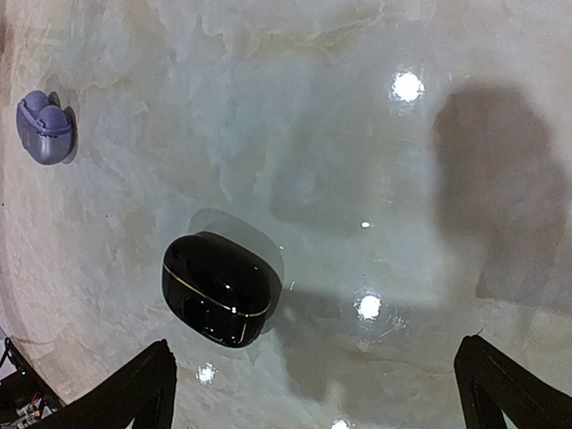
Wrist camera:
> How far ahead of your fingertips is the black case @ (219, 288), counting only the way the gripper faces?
37 millimetres
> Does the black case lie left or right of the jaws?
left
